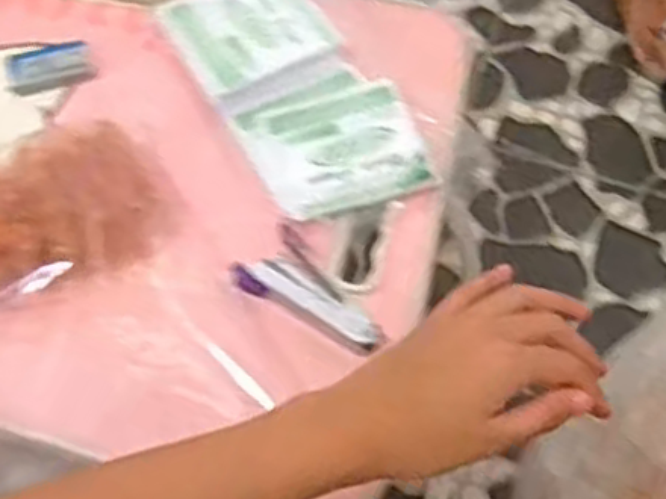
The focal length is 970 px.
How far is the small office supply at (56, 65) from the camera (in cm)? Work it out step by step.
Opposite edges: (5, 77), (92, 57)
Actual size ≈ 6.0 cm
Apparent size = √((92 − 5)² + (77 − 57)²) = 89 px
Depth = focal length × actual size ÷ apparent size = 970 × 6.0 ÷ 89 = 65.4 cm
